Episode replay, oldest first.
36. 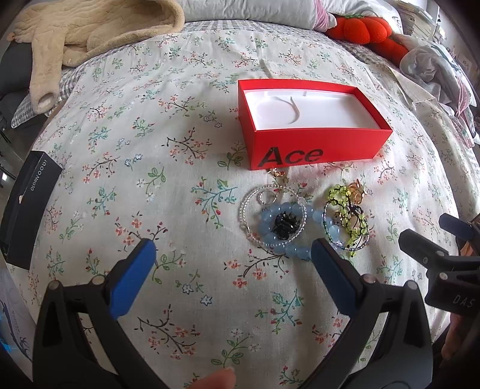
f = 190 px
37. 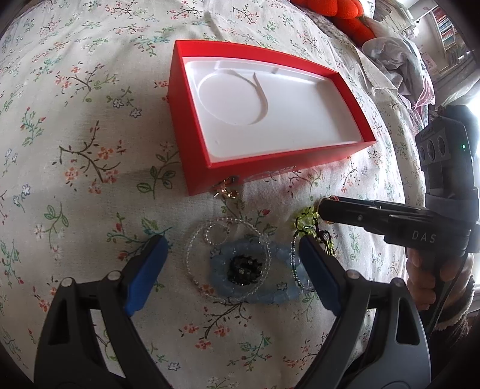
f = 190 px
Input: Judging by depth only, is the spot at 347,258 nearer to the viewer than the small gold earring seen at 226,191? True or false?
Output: False.
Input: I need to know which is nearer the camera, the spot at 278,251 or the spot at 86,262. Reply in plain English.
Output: For the spot at 278,251 versus the spot at 86,262, closer to the camera is the spot at 86,262.
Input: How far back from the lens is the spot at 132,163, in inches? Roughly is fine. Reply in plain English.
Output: Looking through the camera, the spot at 132,163 is about 4in away.
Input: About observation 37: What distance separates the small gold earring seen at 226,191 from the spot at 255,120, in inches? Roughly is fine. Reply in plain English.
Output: Taking depth into account, the small gold earring seen at 226,191 and the spot at 255,120 are 2in apart.
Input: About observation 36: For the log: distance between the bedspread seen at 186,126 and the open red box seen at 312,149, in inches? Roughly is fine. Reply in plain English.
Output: A string stretched from the bedspread seen at 186,126 to the open red box seen at 312,149 would measure 6in.
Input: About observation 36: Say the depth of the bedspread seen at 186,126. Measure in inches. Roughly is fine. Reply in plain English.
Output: From where the picture was taken, the bedspread seen at 186,126 is about 9in away.
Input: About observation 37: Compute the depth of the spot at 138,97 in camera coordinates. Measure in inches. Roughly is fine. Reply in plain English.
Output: By my estimate, the spot at 138,97 is 5in from the camera.
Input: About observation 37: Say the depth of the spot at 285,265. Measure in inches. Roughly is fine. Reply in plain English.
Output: The distance between the lens and the spot at 285,265 is 5in.
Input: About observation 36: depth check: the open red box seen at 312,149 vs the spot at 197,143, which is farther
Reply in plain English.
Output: Between the open red box seen at 312,149 and the spot at 197,143, the more distant from the lens is the spot at 197,143.
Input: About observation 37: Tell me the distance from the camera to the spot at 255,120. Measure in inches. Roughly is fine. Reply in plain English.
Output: From the lens, the spot at 255,120 is about 5in away.
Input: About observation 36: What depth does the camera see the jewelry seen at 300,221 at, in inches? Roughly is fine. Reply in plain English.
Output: The distance between the lens and the jewelry seen at 300,221 is 7in.
